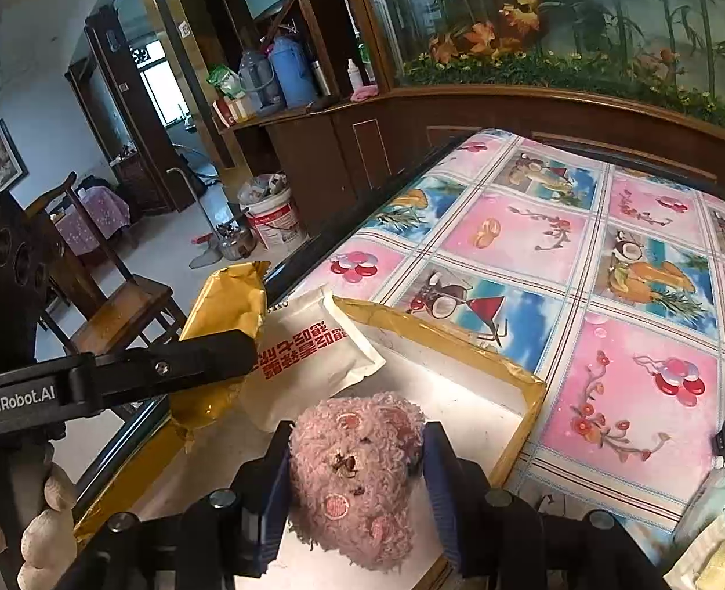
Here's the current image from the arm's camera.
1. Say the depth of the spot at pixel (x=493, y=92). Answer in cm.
97.8
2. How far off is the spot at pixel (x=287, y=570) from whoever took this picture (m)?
0.150
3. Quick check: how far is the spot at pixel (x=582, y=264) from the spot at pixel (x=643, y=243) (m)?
0.091
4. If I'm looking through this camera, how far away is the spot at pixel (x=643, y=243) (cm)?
27.5
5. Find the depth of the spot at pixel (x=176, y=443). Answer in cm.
21.0
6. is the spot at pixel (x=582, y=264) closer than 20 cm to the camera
No.
